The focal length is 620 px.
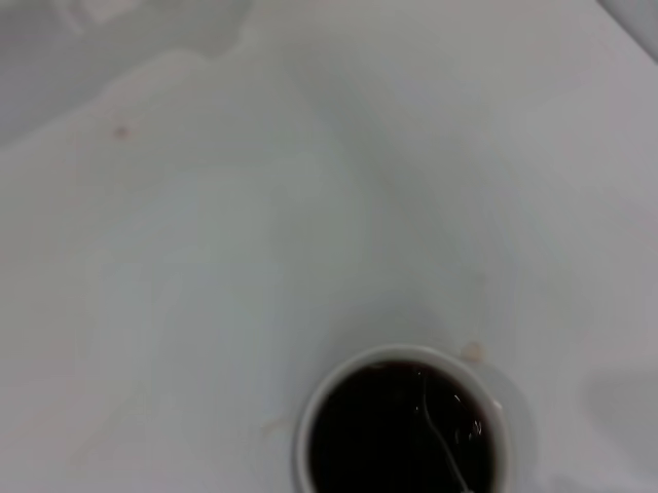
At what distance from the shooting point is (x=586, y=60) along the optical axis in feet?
1.319

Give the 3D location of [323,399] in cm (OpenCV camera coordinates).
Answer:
(-0.7, 7.8, 32.1)

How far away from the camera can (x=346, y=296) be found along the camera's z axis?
13.56 inches

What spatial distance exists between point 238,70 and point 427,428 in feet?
0.824

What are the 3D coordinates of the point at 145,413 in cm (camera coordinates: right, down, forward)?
(-9.8, 8.5, 32.2)

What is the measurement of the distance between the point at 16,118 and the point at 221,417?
0.232m

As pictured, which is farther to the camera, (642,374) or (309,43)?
(309,43)

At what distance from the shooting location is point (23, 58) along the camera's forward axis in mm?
412

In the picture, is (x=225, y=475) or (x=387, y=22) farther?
(x=387, y=22)

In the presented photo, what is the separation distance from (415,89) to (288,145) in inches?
3.52

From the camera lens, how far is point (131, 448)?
0.316 metres

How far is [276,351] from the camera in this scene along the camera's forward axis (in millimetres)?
333

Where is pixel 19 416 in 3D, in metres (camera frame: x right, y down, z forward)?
(-0.163, 0.087, 0.323)

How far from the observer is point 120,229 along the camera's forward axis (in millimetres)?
363

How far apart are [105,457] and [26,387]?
0.191ft

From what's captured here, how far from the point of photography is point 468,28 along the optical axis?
415mm

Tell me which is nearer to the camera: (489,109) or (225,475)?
(225,475)

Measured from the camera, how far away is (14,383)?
0.329 meters

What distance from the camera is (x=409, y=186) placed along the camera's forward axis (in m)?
0.370

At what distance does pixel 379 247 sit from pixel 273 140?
96 millimetres

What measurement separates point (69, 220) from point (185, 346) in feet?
0.349
